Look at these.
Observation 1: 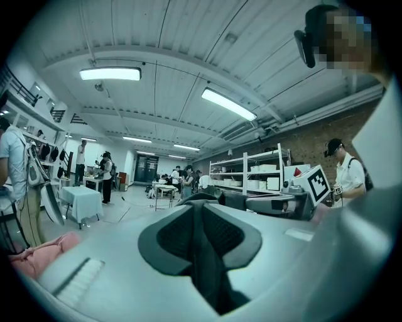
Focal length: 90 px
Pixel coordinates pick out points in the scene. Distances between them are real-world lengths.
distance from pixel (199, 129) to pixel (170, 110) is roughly 1.19 metres
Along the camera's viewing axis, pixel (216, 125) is 3.09 metres out.
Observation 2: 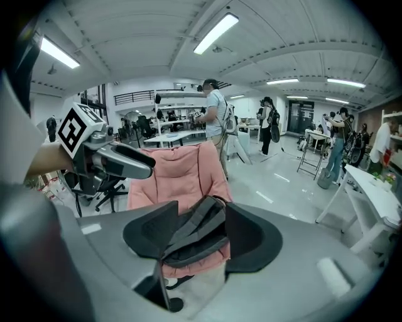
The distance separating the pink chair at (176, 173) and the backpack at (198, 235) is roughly 0.45 metres.
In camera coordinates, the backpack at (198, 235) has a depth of 0.39 metres.
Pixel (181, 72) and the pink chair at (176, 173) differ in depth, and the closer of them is the pink chair at (176, 173).
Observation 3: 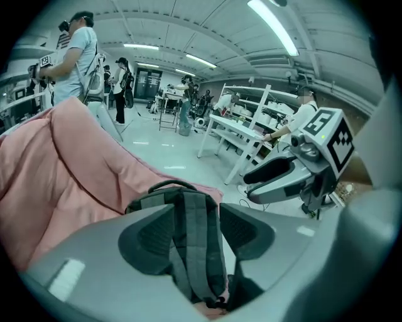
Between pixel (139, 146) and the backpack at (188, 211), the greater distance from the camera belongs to pixel (139, 146).
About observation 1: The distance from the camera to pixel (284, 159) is 2.01 metres.
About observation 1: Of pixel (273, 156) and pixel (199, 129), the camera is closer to pixel (273, 156).
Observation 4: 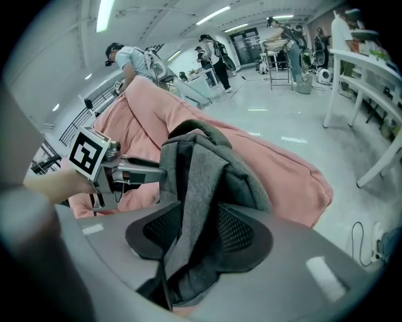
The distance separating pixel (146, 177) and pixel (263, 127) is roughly 1.25 metres.
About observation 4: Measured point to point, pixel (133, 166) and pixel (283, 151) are 0.24 metres apart.
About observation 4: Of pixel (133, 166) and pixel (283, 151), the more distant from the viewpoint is pixel (133, 166).
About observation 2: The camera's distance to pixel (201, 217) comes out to 0.48 metres.
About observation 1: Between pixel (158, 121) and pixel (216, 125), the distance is 1.90 metres.
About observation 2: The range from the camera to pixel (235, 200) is 1.25 metres.
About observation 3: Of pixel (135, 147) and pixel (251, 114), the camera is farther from pixel (251, 114).
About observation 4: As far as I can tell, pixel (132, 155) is 0.37 metres from the camera.
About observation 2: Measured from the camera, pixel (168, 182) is 0.71 metres away.
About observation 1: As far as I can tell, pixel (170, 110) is 2.43 metres from the camera.
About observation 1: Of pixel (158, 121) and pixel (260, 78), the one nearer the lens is pixel (260, 78).
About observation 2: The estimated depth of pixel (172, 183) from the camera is 0.71 metres.
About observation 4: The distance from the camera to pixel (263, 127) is 0.98 metres.
